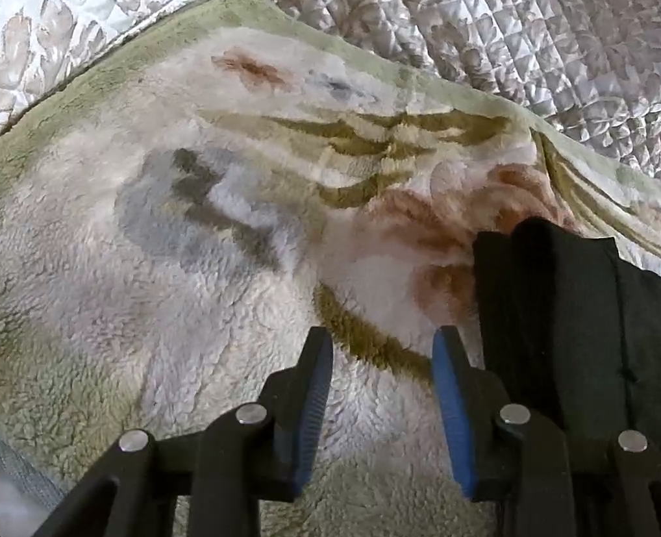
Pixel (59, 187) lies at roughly 158mm from the camera.
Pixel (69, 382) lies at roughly 116mm from the camera.
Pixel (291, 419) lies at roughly 80mm from the camera.
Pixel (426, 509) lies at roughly 124mm from the camera.
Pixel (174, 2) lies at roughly 291mm from the camera.
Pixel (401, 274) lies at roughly 206mm from the camera.
